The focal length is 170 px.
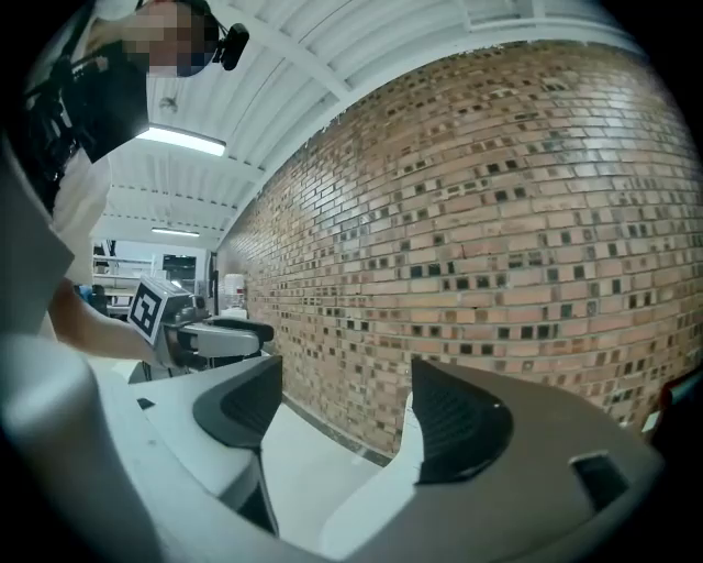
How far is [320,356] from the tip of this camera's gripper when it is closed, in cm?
103.9

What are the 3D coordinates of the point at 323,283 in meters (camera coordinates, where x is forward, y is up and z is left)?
(1.023, -0.035, 0.137)

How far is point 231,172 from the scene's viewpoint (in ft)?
6.246

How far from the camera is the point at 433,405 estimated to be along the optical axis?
0.064 m

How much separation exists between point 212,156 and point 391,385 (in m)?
3.148

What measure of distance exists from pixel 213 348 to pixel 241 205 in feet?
11.269

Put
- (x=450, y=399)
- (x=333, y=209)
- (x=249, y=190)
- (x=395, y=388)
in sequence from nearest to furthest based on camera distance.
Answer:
(x=450, y=399) → (x=395, y=388) → (x=333, y=209) → (x=249, y=190)

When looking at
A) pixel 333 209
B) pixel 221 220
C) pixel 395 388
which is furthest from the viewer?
pixel 221 220

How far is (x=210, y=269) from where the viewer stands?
2.458 meters

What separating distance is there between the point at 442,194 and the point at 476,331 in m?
0.555

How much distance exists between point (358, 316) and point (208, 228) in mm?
4996

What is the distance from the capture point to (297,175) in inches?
53.01

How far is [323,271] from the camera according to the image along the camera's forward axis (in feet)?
3.374

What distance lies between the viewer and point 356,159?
0.893 metres

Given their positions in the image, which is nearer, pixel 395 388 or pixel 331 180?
pixel 395 388

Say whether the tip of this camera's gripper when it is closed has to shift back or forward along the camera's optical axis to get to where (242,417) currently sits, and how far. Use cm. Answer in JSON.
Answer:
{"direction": "back", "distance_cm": 5.7}

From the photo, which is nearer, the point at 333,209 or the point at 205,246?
the point at 333,209

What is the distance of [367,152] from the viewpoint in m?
0.843

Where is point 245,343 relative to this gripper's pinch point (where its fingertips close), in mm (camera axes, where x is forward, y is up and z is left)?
(60, -23, 108)

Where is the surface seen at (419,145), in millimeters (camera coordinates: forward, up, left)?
(639, 643, -359)

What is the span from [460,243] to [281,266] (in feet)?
4.288

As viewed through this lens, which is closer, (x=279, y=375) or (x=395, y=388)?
(x=279, y=375)

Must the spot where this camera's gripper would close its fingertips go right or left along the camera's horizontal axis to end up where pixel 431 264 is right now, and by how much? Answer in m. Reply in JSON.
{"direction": "right", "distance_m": 0.351}

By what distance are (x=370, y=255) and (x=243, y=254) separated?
2.189 meters

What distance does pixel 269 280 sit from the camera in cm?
154.2

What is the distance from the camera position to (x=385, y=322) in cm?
73.9

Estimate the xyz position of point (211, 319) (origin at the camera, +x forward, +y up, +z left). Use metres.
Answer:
(0.202, -0.062, 0.199)
